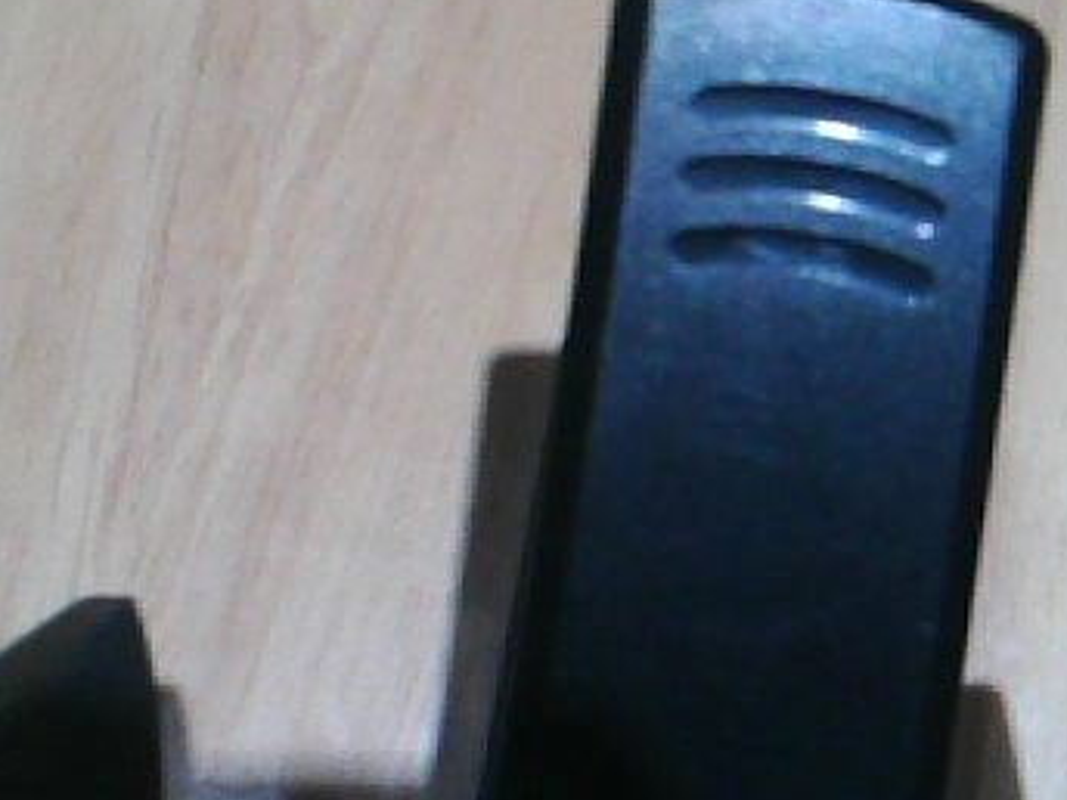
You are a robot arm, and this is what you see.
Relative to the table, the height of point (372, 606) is 0 centimetres.
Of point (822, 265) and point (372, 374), point (822, 265) is higher.
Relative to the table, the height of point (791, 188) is 9 centimetres.
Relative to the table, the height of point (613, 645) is 8 centimetres.
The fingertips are 6 centimetres off the table.
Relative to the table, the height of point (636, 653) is 8 centimetres.
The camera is 18 centimetres above the table.
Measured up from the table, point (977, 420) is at 8 centimetres.
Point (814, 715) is 8 centimetres above the table.
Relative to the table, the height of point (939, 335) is 8 centimetres.
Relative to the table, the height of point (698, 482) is 8 centimetres.
